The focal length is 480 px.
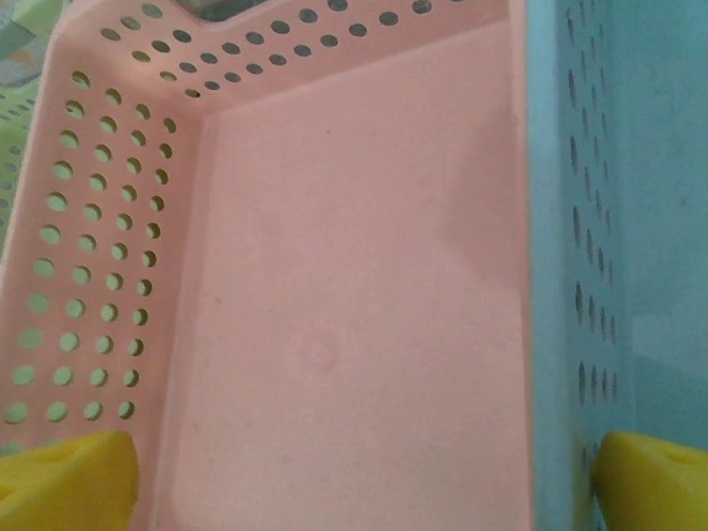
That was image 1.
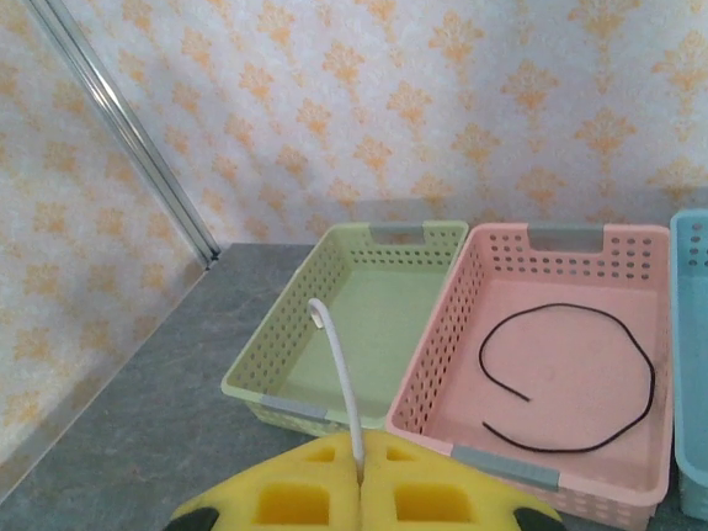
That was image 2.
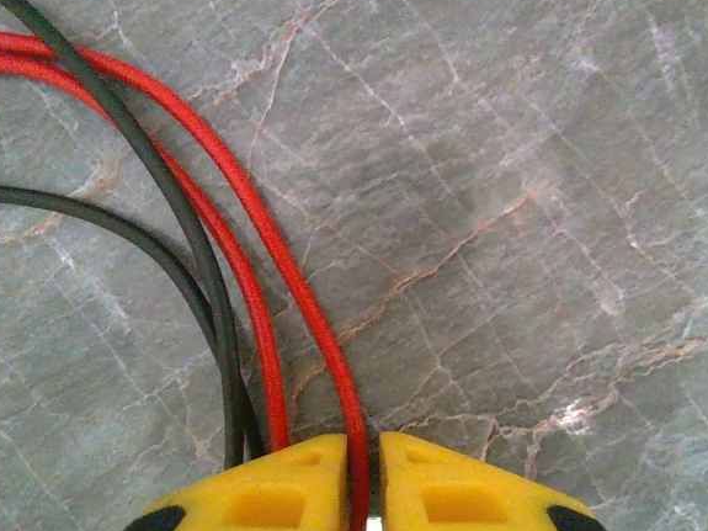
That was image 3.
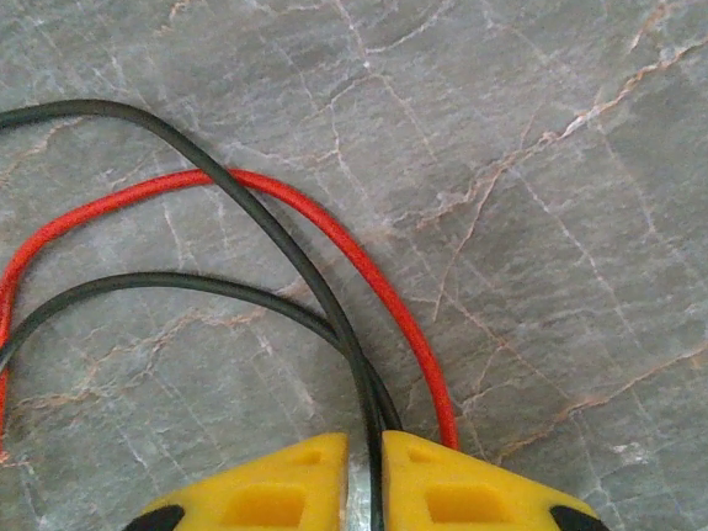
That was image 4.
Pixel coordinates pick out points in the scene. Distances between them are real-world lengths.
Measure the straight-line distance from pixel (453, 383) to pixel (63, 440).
3.8 inches

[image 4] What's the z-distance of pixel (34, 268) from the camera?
4.5 inches

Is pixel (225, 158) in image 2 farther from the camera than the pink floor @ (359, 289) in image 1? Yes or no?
yes

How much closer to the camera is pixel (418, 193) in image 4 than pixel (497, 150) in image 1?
2.7 inches

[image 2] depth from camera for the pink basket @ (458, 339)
21.2 inches

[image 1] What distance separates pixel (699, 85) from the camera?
5.6 inches

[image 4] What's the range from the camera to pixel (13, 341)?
4.5 inches

